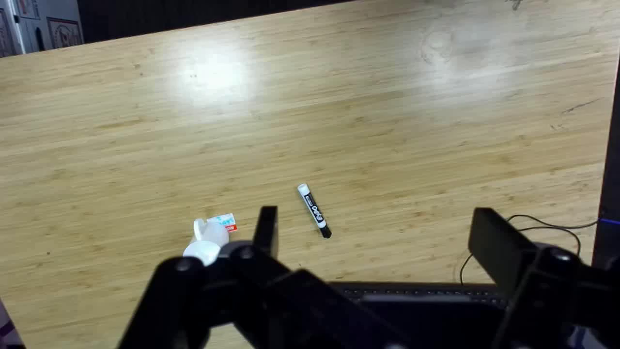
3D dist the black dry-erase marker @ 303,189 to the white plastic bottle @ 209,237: 18.5 centimetres
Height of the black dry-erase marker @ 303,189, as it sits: 3.3 centimetres
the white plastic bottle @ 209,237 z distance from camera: 61.6 centimetres
